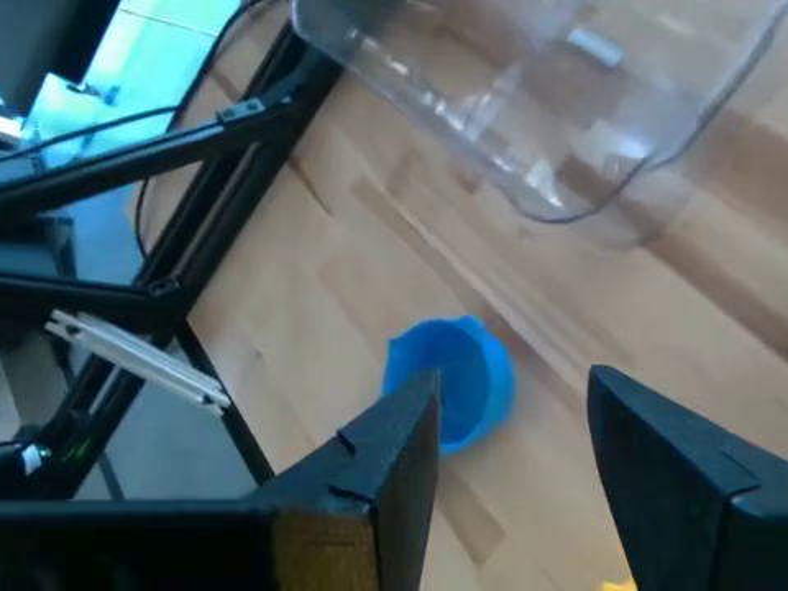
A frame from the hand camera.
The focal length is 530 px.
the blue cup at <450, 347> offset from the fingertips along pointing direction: 20.6 centimeters
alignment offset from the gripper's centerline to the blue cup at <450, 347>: 2.3 centimeters left; 9.0 centimeters down
